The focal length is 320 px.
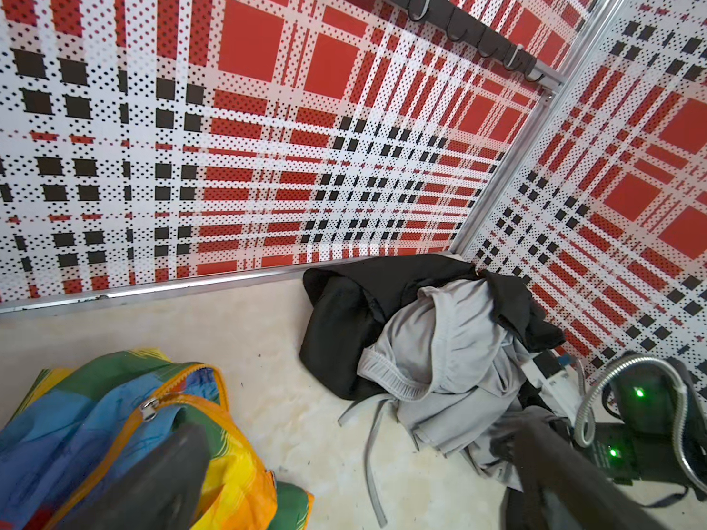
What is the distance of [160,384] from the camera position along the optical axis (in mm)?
286

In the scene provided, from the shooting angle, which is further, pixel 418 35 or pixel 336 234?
pixel 336 234

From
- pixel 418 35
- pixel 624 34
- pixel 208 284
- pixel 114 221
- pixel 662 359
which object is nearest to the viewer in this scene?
pixel 662 359

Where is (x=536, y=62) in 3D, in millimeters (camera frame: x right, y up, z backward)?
(346, 359, -588)

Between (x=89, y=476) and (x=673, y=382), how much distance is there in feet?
1.728

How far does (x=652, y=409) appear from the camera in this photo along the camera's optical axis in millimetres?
331

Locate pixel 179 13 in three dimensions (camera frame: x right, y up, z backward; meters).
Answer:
(-0.178, 0.243, -0.327)

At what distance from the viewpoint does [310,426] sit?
425 millimetres

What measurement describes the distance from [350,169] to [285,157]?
5.32 inches

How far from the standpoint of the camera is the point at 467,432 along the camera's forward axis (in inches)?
17.70

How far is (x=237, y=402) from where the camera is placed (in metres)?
0.415

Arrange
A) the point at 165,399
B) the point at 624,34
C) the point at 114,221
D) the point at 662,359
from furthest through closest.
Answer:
the point at 624,34 → the point at 114,221 → the point at 662,359 → the point at 165,399

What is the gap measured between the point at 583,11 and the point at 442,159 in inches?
14.71

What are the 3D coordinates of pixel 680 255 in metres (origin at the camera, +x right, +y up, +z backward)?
(0.620, 0.017, -0.590)

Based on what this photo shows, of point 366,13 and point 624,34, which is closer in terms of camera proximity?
point 366,13

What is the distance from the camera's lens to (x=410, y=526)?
1.243ft

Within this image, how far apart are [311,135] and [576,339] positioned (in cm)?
73.1

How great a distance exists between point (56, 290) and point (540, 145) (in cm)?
97.2

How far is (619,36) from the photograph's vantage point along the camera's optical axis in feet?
2.055

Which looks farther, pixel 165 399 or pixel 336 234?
pixel 336 234

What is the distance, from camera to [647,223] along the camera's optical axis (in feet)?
2.044

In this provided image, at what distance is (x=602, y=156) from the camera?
0.669m

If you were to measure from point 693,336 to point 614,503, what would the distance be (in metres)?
0.796
